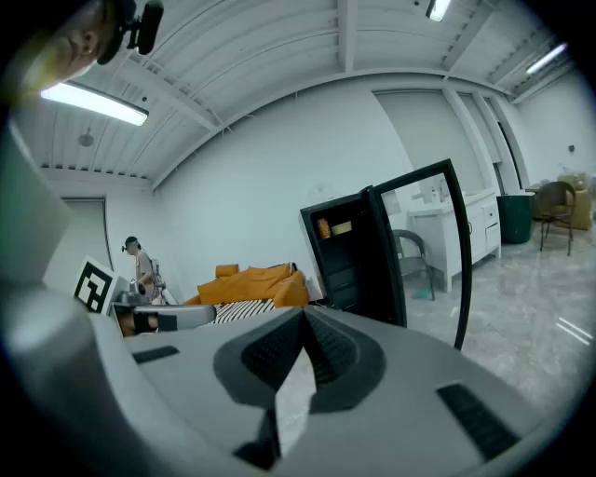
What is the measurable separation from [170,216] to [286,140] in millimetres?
2339

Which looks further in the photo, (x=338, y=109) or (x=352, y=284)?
(x=338, y=109)

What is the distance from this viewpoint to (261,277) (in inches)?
59.26

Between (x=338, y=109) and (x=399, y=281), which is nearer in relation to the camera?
(x=399, y=281)

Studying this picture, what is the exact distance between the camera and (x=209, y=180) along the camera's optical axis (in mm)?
1777

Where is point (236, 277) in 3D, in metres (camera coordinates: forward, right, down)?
(1.634, -0.820, 0.508)

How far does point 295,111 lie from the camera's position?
1452 mm

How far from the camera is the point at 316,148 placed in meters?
1.423

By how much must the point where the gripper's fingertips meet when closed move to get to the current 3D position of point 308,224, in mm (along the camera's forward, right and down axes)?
(535, 40, -107)

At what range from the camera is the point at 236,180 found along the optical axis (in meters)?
1.688

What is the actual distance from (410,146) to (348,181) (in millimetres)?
1034

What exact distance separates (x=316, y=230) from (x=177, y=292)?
288.4cm

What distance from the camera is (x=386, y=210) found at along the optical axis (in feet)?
1.975

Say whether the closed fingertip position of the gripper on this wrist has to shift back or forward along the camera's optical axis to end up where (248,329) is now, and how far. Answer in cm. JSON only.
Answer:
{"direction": "back", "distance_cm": 3.8}

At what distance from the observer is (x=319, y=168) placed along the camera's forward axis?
1.432 metres

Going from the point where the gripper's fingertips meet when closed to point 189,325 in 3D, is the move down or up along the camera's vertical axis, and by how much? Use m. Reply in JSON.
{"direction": "down", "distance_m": 0.056}

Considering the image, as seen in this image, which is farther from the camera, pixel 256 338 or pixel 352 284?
pixel 352 284

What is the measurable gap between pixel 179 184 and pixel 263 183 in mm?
1705

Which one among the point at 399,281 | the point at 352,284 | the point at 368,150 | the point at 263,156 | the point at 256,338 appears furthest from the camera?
the point at 263,156

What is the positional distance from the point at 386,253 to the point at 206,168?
247.2cm

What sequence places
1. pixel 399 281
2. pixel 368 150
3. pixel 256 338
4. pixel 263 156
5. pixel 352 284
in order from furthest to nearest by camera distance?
1. pixel 263 156
2. pixel 368 150
3. pixel 352 284
4. pixel 399 281
5. pixel 256 338

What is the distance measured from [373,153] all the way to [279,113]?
132.2 centimetres

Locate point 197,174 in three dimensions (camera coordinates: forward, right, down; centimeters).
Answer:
(181.9, -163.5, -97.9)

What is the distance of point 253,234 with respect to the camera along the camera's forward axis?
5.523ft

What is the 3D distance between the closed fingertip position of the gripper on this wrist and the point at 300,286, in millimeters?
1379

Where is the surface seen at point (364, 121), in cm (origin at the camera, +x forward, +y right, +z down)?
(128.9, 73.6, -134.6)

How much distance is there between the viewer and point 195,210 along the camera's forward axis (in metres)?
1.852
